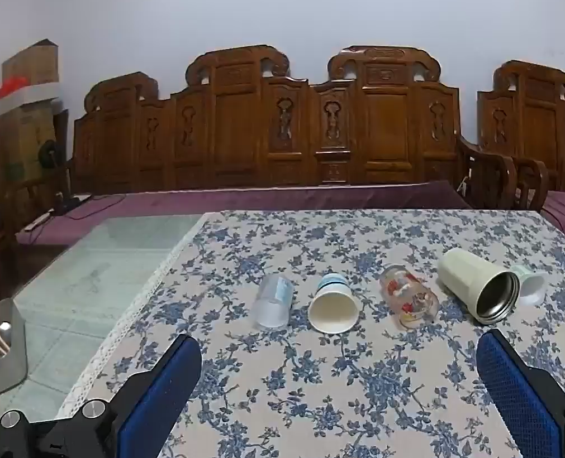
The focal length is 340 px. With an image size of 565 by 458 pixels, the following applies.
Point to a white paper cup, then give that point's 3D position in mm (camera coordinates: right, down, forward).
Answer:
(332, 308), at (69, 113, 472)

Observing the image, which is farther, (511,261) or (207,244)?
(207,244)

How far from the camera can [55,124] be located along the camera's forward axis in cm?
176.3

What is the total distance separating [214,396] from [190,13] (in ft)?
5.767

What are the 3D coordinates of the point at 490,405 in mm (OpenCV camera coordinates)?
(238, 212, 313)

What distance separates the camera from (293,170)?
5.128 ft

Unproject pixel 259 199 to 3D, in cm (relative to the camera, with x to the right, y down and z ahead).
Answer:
(-9.5, -12.1, 141.2)

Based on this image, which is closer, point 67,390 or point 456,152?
point 67,390

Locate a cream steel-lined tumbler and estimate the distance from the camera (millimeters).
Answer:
(478, 286), 429 millimeters

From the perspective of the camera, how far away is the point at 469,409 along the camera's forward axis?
0.316 meters

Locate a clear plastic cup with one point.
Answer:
[275,299]

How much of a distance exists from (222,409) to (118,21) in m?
2.033

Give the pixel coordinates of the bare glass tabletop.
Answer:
(105,261)

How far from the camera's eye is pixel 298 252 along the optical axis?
0.721 metres

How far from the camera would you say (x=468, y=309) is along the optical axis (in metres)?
0.481

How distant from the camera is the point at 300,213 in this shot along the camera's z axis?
0.917m

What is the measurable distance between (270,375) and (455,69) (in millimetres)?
1571

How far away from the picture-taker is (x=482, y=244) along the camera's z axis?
678mm

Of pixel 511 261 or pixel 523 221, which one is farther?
pixel 523 221

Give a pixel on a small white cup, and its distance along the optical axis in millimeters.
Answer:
[531,284], 457 millimeters

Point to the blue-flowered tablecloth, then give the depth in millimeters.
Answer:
(340, 417), 343 millimeters

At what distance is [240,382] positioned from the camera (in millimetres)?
407

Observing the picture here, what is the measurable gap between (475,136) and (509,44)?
0.538m
